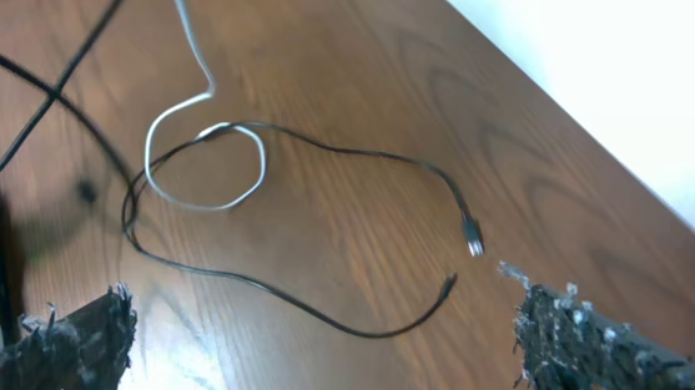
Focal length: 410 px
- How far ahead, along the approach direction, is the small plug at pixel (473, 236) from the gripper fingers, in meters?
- Roughly 0.330m.
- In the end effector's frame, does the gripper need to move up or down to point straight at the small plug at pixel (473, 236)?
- Go down.
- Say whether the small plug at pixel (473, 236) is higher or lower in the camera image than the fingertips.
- In the camera image, the small plug at pixel (473, 236) appears higher than the fingertips.
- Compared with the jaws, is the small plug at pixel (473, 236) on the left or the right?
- That's right.
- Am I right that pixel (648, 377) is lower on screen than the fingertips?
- Yes.
